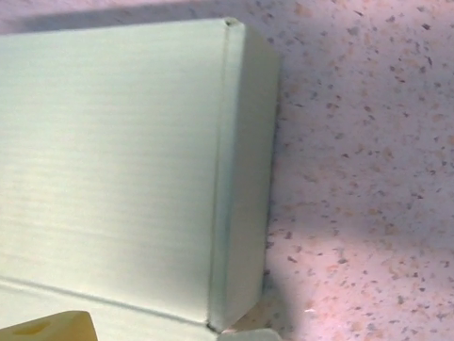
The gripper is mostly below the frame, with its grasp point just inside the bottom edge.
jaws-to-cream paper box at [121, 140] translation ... left by 5.7 cm / up by 2.9 cm / forward by 6.2 cm
